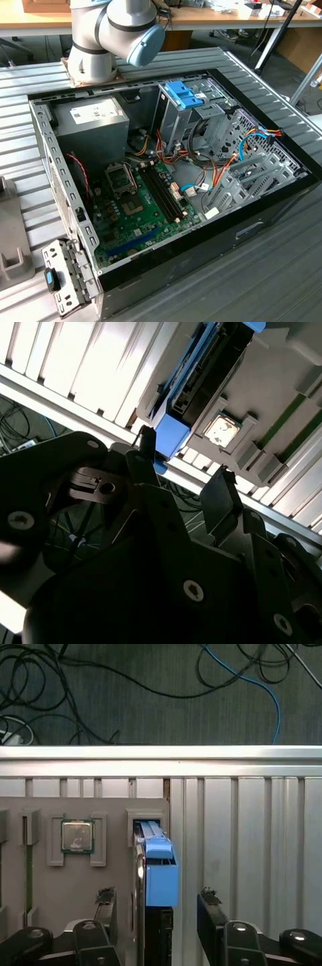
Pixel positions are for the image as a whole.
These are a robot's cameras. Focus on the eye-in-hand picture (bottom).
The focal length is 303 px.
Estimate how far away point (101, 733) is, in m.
1.175
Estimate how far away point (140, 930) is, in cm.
19.9
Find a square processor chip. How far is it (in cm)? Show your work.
Location: (76, 836)
Edge pixels: (77, 819), (77, 853)
Size in the image = 853 − 819 = 34 px
Actual size ≈ 3.7 cm
Distance from the camera = focal length × actual size / size in the image = 303 × 3.7 / 34 = 33.0 cm
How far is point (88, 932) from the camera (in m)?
0.104
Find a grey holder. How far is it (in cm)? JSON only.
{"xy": [47, 906], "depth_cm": 34.4}
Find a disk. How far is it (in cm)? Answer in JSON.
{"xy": [160, 872], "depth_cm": 19.1}
